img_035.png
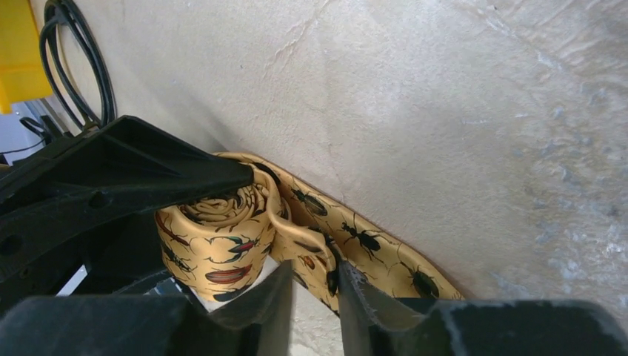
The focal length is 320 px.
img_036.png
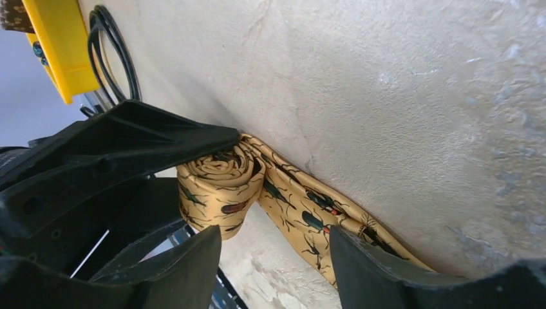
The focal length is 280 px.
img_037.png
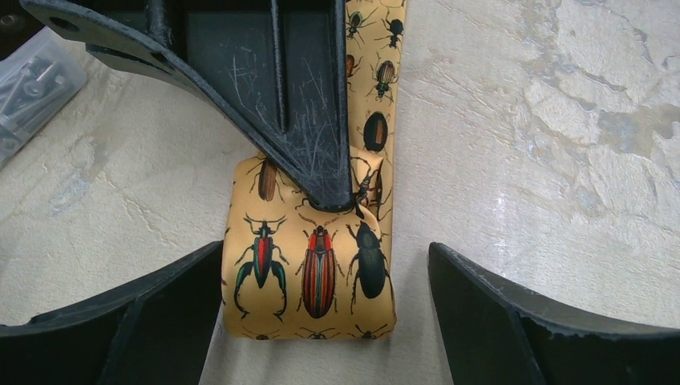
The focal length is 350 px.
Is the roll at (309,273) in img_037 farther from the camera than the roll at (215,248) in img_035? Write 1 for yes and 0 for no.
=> 0
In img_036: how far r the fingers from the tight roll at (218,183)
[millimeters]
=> Around 41 mm.
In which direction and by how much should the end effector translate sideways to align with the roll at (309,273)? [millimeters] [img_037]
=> Left: 4 mm.
